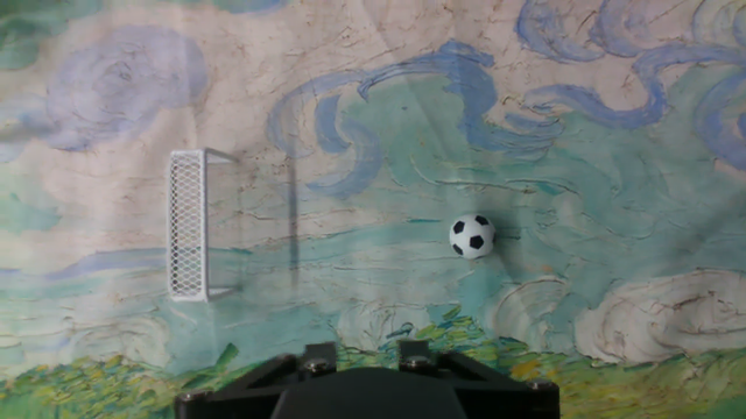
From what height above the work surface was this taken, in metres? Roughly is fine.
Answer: 0.43 metres.
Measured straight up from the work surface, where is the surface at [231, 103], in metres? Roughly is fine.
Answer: 0.00 metres.
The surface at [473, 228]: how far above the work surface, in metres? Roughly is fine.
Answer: 0.03 metres.
